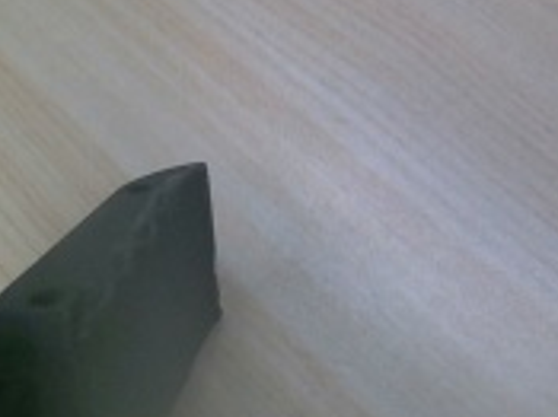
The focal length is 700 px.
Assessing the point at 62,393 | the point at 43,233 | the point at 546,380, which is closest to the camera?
the point at 62,393

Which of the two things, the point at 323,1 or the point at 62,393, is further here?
the point at 323,1

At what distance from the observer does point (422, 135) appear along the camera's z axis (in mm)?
119

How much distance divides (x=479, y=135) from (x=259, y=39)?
0.046 meters

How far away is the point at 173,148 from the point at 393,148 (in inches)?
1.51

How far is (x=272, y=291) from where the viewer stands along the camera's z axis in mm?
112

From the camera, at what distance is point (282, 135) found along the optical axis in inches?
4.89

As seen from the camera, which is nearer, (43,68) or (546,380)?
(546,380)

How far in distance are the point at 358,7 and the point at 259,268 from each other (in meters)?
0.056

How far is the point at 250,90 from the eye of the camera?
0.129 meters

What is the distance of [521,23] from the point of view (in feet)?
0.412

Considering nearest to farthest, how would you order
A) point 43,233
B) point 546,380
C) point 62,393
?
point 62,393 < point 546,380 < point 43,233

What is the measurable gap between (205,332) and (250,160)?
3.1 centimetres

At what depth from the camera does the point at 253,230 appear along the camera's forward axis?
0.384ft

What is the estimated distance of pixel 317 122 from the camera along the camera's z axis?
0.406 feet

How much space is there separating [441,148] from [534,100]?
0.064 ft

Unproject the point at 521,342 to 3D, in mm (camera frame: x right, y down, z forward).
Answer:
(37, 20, 102)

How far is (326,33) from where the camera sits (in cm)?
13.2

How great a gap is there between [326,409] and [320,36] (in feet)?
0.225

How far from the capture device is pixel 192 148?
0.125m

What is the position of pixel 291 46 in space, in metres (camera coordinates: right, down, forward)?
(0.003, -0.031, 0.132)

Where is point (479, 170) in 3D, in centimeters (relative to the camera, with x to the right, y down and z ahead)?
(3.4, -0.6, 11.5)
